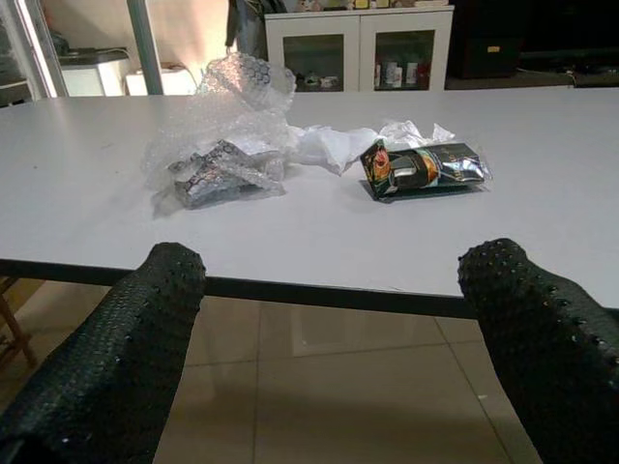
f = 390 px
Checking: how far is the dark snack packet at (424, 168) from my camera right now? around 12.3 inches
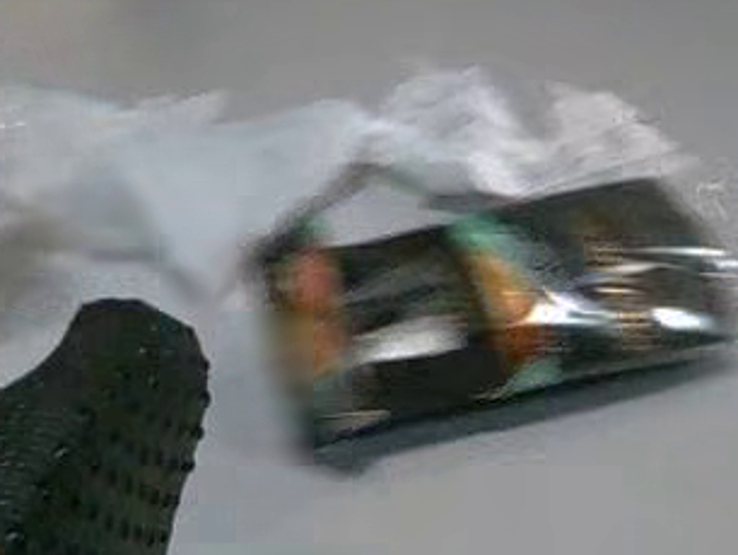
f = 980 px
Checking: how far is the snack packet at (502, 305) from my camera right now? around 7.9 inches
